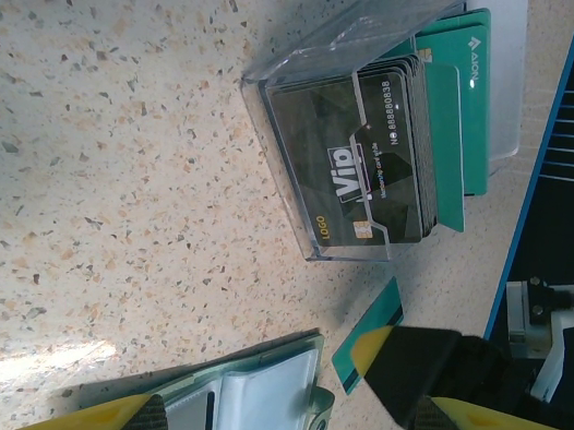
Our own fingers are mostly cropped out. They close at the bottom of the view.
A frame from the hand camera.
Looking down the gripper's axis, how far ahead of the tips is the teal-green credit card at pixel column 463, row 48? Report lengths in m. Leave out the unit.
Answer:
0.140
Determine if the end effector, advanced 0.061 m along its pointing direction, would still be short of the teal card at pixel column 441, row 75.
Answer:
Yes.
Does the end effector have to travel left to line up with the teal-green credit card at pixel column 463, row 48?
Answer:
No.
Robot, how far up or down in your own frame do you need to shift to line up with the teal-green credit card at pixel column 463, row 48? Report lengths in m. Leave out the unit. Use signs: + is down.
Answer:
-0.072
How far is the teal card at pixel column 441, row 75 from the tool's pointing line, up or down, in the wrist camera image? Report lengths in m. Leave out the unit. Use signs: + is down.
Answer:
-0.062
